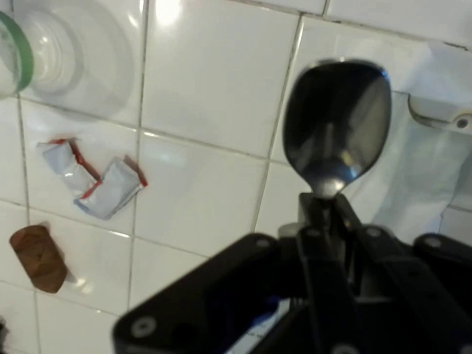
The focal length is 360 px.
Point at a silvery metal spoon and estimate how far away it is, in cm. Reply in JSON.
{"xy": [336, 123], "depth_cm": 15.4}
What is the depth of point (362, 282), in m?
0.126
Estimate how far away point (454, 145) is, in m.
0.245
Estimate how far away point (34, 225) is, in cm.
35.9
